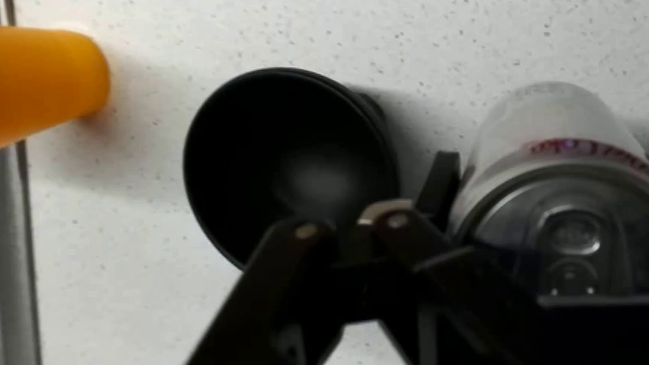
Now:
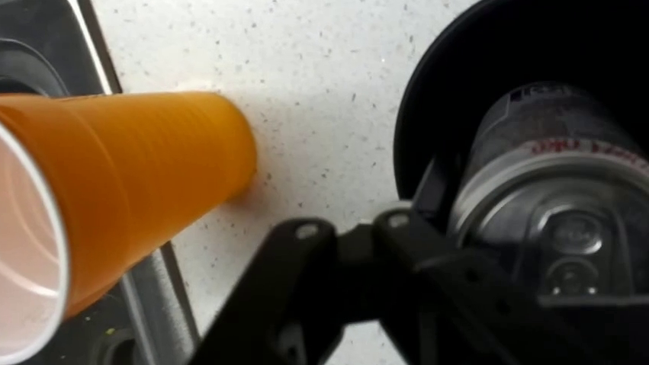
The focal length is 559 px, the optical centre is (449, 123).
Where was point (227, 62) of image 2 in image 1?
[104, 19]
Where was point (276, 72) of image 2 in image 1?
[139, 39]
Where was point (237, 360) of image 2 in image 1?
on the gripper
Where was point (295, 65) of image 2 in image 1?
[154, 40]
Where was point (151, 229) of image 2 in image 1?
[7, 134]
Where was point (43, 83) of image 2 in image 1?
out of view
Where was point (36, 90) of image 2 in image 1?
out of view
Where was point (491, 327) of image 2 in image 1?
on the gripper
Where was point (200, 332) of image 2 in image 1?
[31, 204]
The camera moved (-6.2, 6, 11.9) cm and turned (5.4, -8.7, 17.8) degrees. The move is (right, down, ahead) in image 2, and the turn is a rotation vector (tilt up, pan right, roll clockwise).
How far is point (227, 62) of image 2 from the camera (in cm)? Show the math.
Same point in image 1: (104, 19)
Lens distortion: small
With the camera's turn undone = (104, 19) rotated by (-5.4, 8.7, -17.8) degrees = (206, 166)
Disparity in y = 166 - 62 = 104 px
Pixels from centre = 166 - 123 = 43 px
Depth = (focal length * move down - pixels from centre * move ahead) / disparity = (559 * 6 - 43 * 11.9) / 104 = (3354 - 511.7) / 104 = 2842.3 / 104 = 27.3 cm
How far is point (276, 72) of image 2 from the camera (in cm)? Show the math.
Same point in image 1: (139, 39)
Lens distortion: small
With the camera's turn undone = (139, 39) rotated by (-5.4, 8.7, -17.8) degrees = (239, 174)
Disparity in y = 174 - 72 = 102 px
Pixels from centre = 174 - 123 = 51 px
Depth = (focal length * move down - pixels from centre * move ahead) / disparity = (559 * 6 - 51 * 11.9) / 102 = (3354 - 606.9) / 102 = 2747.1 / 102 = 26.9 cm
